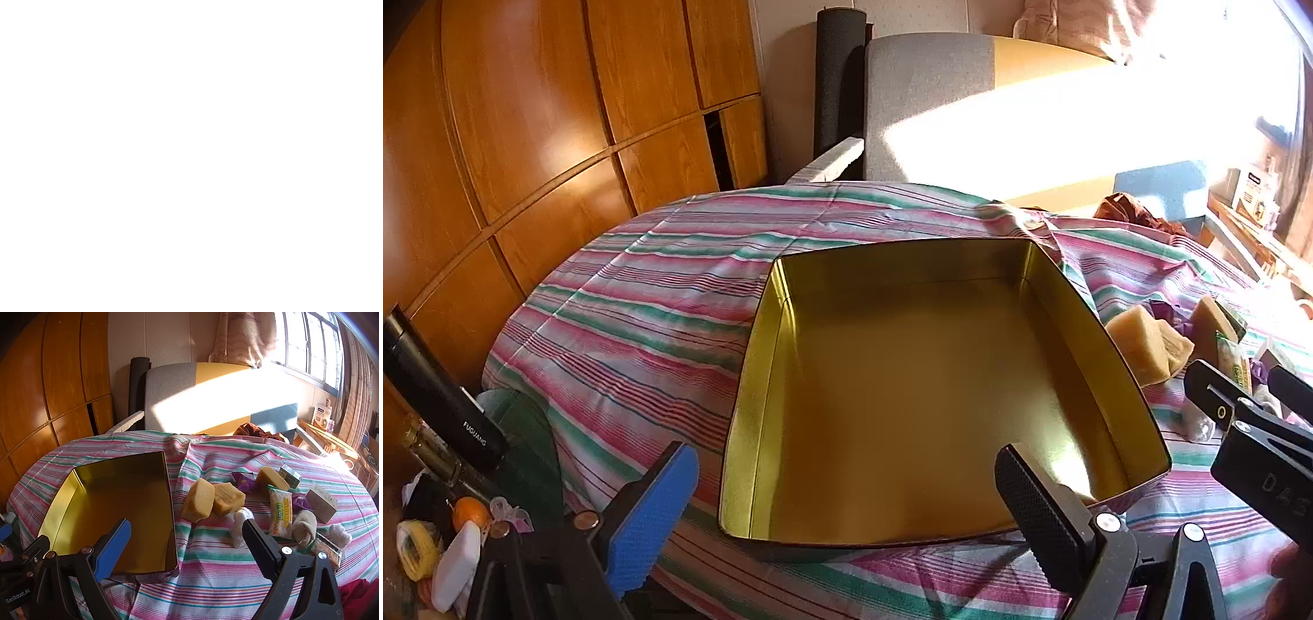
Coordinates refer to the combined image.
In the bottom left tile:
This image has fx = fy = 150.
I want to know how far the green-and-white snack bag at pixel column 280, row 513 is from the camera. Its depth is about 21.6cm.
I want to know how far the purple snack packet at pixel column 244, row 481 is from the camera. Its depth is about 29.9cm.
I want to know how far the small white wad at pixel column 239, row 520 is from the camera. Its depth is about 20.7cm.
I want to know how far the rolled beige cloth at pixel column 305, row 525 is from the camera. Its depth is about 18.3cm.
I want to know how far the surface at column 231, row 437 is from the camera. Its depth is about 55.9cm.
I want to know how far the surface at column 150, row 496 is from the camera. Its depth is about 30.1cm.
